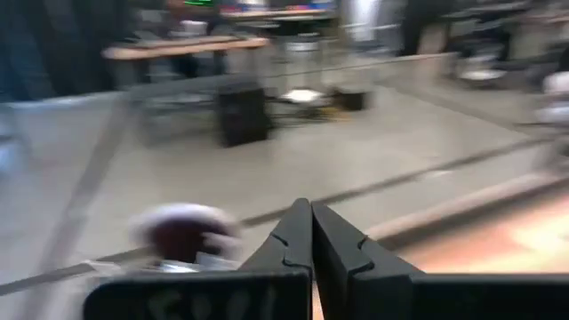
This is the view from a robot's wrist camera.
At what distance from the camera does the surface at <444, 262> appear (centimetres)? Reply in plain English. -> In this image, the depth of the surface at <444, 262> is roughly 30.3 centimetres.
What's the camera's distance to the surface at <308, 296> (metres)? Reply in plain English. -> The surface at <308, 296> appears at a camera distance of 0.038 metres.
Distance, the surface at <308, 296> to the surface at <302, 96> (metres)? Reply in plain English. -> The surface at <302, 96> lies at a distance from the surface at <308, 296> of about 3.216 metres.
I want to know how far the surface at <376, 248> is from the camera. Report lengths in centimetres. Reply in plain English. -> The surface at <376, 248> sits 6.9 centimetres from the camera.
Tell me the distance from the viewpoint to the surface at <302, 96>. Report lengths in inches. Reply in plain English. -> The range from the camera to the surface at <302, 96> is 124.5 inches.
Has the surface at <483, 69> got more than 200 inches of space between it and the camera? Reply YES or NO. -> NO
